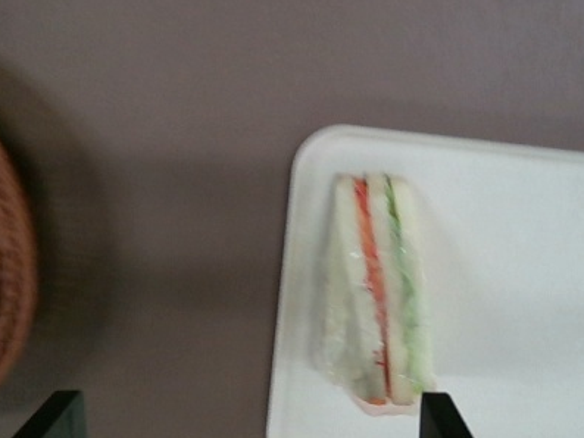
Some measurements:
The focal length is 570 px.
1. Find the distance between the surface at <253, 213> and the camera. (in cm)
Somewhere near 39.4 centimetres.
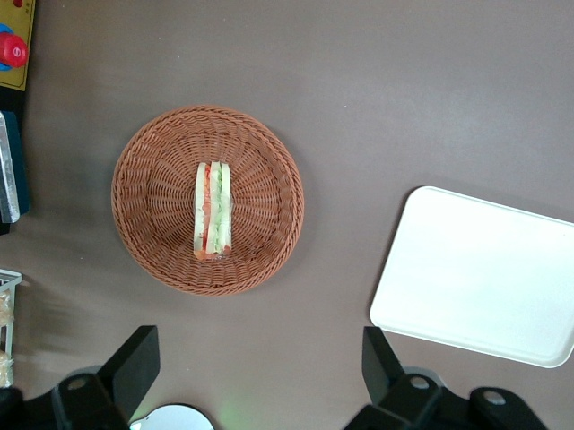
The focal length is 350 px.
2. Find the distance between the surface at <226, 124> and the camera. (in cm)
Somewhere near 52.6 centimetres.
